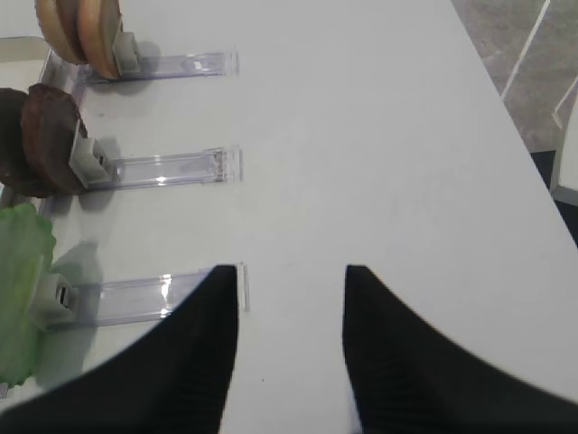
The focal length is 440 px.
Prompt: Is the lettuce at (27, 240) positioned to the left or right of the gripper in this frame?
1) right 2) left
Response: 2)

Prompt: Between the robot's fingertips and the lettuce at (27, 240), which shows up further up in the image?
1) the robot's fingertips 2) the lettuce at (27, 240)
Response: 2)

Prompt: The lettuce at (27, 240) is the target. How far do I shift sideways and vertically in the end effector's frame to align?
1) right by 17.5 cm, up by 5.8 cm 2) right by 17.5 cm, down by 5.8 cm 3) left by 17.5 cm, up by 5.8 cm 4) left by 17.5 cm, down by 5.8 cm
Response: 4)

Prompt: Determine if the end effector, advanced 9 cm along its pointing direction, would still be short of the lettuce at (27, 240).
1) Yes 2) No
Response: 1)

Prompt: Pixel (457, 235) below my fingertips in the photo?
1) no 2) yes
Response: 1)

